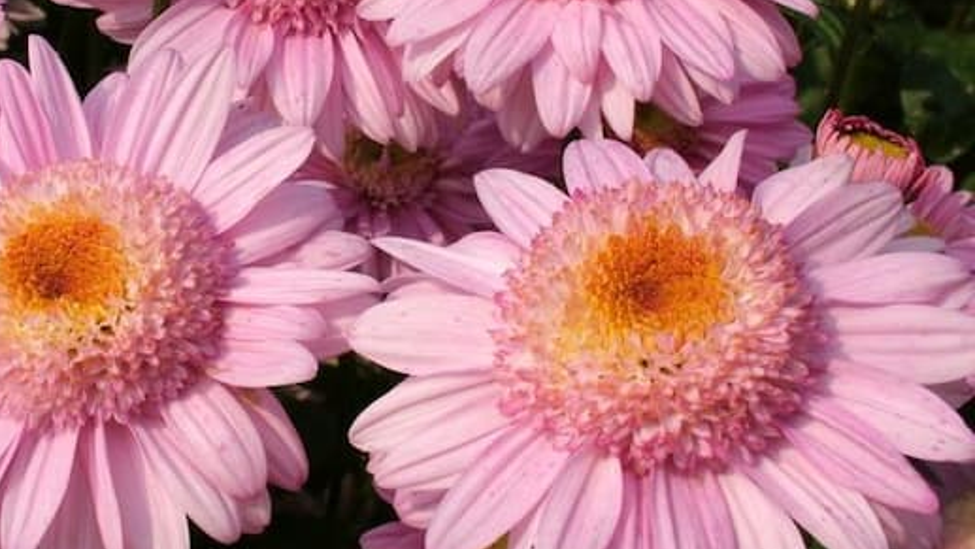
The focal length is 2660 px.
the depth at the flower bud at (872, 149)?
approx. 40.6cm
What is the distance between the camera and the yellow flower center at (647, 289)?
approx. 34.1cm
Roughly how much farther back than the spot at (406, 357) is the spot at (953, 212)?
approx. 6.6cm
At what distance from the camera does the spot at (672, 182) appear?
approx. 35.5cm
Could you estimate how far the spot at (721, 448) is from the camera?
approx. 33.1cm
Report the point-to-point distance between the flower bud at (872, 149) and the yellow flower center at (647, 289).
approx. 7.9cm
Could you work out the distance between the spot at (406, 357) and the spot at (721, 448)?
approx. 4.2cm
